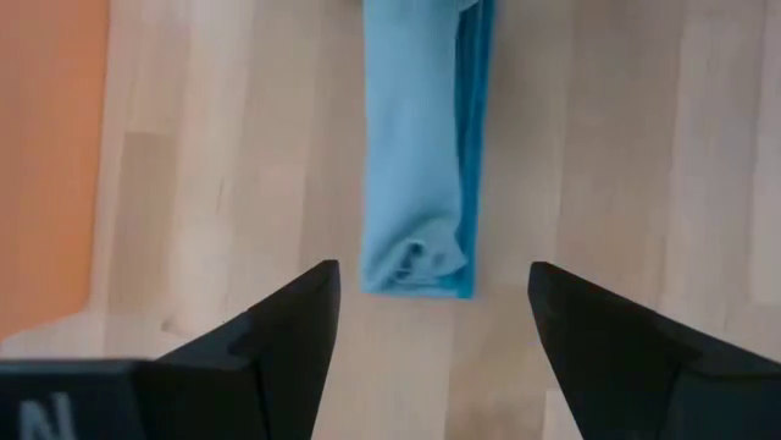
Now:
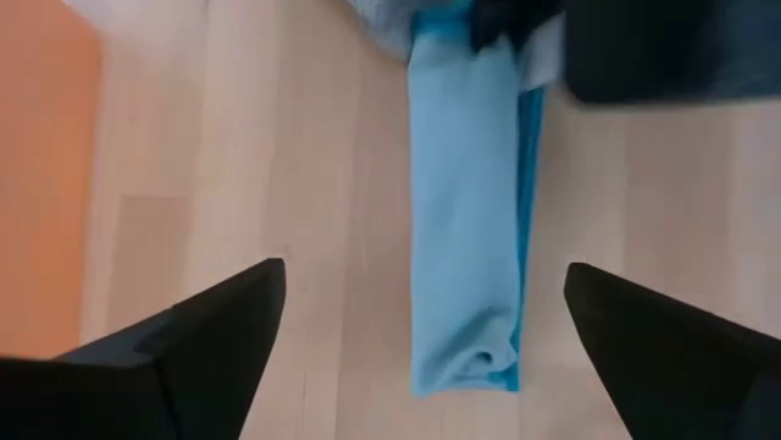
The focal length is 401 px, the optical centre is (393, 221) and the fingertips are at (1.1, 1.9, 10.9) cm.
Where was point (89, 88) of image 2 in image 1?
[98, 38]
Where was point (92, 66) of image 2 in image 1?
[100, 18]
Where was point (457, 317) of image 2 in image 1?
[398, 213]
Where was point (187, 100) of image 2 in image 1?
[178, 45]
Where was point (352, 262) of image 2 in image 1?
[310, 186]
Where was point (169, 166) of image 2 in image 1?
[163, 106]
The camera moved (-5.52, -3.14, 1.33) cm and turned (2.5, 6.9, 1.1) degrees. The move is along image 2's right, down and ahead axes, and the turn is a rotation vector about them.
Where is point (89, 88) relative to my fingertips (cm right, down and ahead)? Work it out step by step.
Match in image 1: (98, 38)
Lens distortion: small
Without the rotation = (98, 38) rotated by (-2.5, -6.9, -1.1) degrees = (19, 48)
Parallax in x = 19 − 89 = -70 px
Pixels from centre = 19 − 393 = -374 px
Depth = (focal length × move right − pixels from centre × move ahead) ÷ parallax = (401 × (-5.52) − (-374) × 1.33) ÷ (-70) = (-2213.52 − (-497.42)) ÷ (-70) = -1716.1 ÷ (-70) = 24.5 cm
Right of the camera ≈ -18.9 cm
Down from the camera ≈ -8.2 cm
From the fingertips = (right, down, depth) − fingertips = (-18.9, -8.2, 24.5) − (1.1, 1.9, 10.9) = (-20.0, -10.1, 13.6) cm
Between the fingers? no
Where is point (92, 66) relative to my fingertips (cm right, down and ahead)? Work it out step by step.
Match in image 1: (100, 18)
Lens distortion: small
Without the rotation = (100, 18) rotated by (-2.5, -6.9, -1.1) degrees = (22, 26)
Parallax in x = 22 − 92 = -70 px
Pixels from centre = 22 − 393 = -371 px
Depth = (focal length × move right − pixels from centre × move ahead) ÷ parallax = (401 × (-5.52) − (-371) × 1.33) ÷ (-70) = (-2213.52 − (-493.43)) ÷ (-70) = -1720.09 ÷ (-70) = 24.6 cm
Right of the camera ≈ -18.8 cm
Down from the camera ≈ -9.6 cm
From the fingertips = (right, down, depth) − fingertips = (-18.8, -9.6, 24.6) − (1.1, 1.9, 10.9) = (-19.9, -11.5, 13.7) cm
Between the fingers? no
